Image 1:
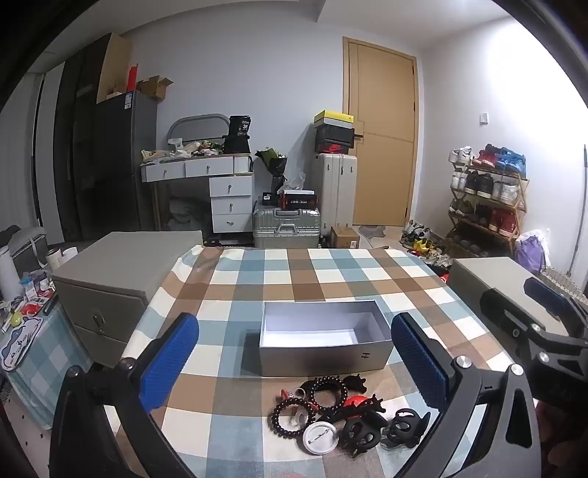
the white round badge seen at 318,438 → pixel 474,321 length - 0.4 metres.
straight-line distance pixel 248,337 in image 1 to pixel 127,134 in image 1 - 2.0 metres.
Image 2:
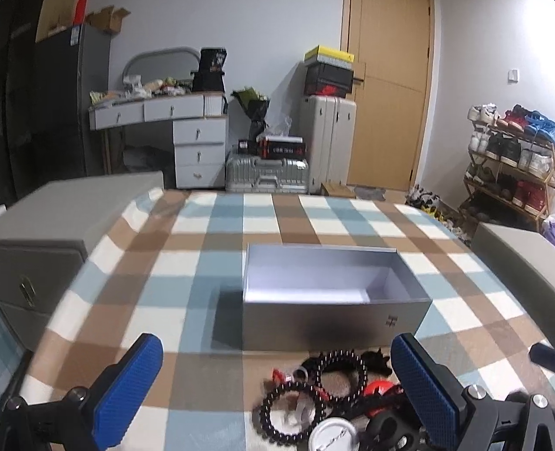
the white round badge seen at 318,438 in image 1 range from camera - 0.2 metres.
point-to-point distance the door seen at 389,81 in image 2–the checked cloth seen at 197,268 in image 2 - 2.4 metres.
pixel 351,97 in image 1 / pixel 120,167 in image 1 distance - 2.3 metres.
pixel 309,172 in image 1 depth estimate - 2.1 metres.
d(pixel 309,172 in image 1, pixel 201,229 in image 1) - 1.1 metres.
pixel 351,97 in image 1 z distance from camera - 1.9 metres.
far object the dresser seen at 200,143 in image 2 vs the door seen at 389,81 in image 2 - The door.
